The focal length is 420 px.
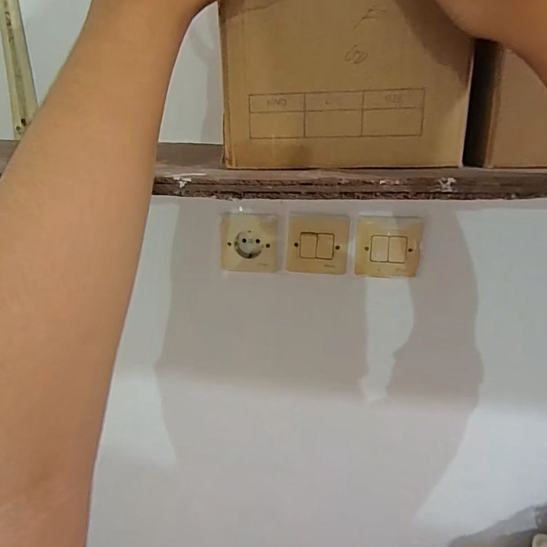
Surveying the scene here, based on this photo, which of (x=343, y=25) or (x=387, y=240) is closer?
(x=343, y=25)

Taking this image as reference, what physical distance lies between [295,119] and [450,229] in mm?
350

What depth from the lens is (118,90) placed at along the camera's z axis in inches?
6.60

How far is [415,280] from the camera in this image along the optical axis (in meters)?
0.553

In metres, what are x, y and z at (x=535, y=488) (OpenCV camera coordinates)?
(0.378, 0.309, 0.660)

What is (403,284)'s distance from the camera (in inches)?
22.01

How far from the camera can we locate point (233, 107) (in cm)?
24.3

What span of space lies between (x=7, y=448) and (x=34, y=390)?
1.9cm

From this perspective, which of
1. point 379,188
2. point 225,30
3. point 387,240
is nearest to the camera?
point 379,188

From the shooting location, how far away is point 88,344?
166 mm

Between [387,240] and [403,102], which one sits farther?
[387,240]

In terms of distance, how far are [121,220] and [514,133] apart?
0.213 meters

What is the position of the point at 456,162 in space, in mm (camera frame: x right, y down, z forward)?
(104, -64, 242)

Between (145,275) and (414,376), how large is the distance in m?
0.405

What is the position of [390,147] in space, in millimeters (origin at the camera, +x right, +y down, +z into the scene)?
(67, -73, 243)

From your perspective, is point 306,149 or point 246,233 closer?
point 306,149

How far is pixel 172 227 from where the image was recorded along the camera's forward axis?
0.576m

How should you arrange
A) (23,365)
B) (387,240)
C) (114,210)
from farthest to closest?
(387,240) → (114,210) → (23,365)

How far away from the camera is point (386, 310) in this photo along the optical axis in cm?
57.6

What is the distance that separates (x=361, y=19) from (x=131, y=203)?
156 millimetres

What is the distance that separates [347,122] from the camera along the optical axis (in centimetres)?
24.0

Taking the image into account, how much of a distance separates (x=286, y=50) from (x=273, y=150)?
0.055 m

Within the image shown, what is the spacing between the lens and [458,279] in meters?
0.547
